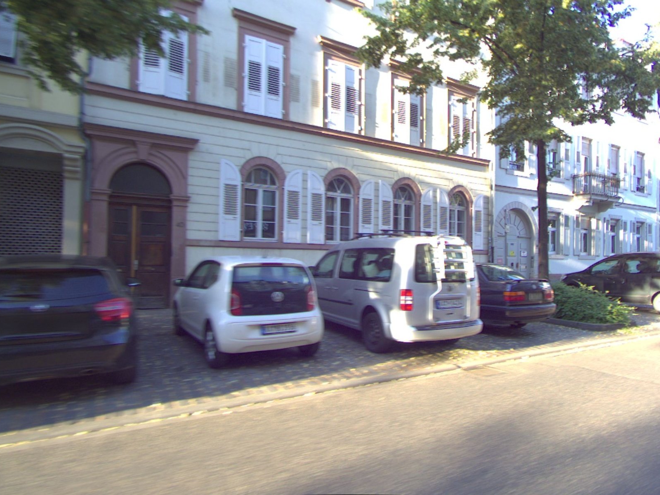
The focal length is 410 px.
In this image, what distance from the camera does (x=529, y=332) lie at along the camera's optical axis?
8.05 metres

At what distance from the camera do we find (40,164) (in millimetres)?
9936

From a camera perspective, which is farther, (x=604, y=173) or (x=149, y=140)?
(x=604, y=173)

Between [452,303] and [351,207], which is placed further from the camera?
[351,207]

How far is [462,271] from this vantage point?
6.12 m

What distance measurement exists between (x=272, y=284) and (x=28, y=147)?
7.27 metres

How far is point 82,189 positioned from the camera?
9994 mm

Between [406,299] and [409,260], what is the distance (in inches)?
22.2

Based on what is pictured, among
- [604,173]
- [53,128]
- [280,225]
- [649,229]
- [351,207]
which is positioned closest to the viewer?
[53,128]

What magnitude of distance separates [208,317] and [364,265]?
271 centimetres

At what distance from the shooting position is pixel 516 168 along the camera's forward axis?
17267 mm

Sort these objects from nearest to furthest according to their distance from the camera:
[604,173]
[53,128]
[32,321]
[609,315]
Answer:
1. [32,321]
2. [609,315]
3. [53,128]
4. [604,173]

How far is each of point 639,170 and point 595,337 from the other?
2033 centimetres

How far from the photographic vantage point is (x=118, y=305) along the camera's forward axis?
14.8 feet

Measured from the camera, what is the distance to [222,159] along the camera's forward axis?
11442mm

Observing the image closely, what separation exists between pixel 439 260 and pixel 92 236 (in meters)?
8.39

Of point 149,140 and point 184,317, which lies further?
point 149,140

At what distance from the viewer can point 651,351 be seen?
261 inches

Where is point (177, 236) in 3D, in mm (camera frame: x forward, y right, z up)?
(10963, -3994, 286)

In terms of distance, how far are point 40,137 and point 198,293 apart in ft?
20.6

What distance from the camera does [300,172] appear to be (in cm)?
1256

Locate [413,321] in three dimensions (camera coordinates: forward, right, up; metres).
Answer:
(5.91, 1.23, -1.04)

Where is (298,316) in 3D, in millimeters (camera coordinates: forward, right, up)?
(5790, -441, -936)
